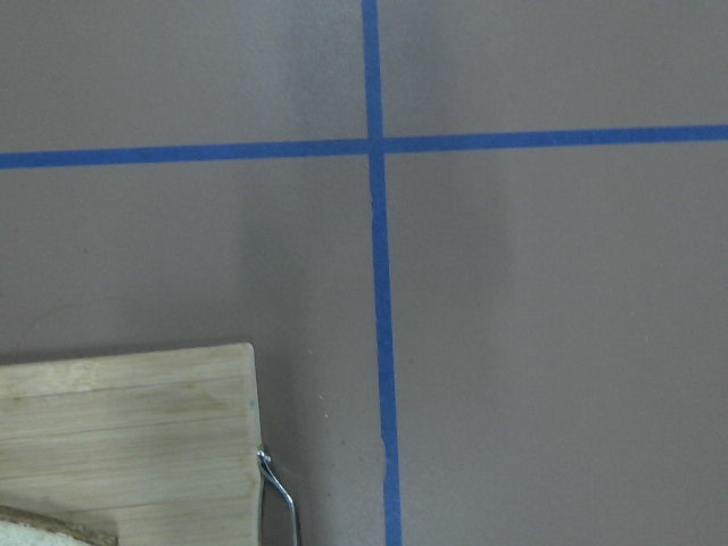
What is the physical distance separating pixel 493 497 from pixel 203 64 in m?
0.349

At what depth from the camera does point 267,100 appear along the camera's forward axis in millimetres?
362

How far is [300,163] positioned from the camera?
0.357 m

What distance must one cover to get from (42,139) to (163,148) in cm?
8.2

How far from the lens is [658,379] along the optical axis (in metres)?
0.345

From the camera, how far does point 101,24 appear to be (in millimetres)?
366

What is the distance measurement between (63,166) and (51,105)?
0.045 m

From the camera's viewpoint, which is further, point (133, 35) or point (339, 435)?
point (133, 35)

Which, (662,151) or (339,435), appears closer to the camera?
(339,435)

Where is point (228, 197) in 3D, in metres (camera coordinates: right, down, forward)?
(-0.092, -0.050, 0.353)

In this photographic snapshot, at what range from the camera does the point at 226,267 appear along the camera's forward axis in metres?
0.348

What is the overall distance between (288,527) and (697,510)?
26.3cm

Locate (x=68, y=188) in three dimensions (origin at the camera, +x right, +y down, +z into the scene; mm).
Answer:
(-199, -56, 352)

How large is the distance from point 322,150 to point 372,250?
7.7 centimetres

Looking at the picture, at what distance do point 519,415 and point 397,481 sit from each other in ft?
0.293

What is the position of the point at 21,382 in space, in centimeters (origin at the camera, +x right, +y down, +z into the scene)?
(-21.1, 6.9, 32.2)

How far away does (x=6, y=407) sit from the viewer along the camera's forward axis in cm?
32.0

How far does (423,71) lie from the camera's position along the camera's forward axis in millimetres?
366

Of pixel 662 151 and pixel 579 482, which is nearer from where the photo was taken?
pixel 579 482

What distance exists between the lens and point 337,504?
332 millimetres

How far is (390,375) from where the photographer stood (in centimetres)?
34.2
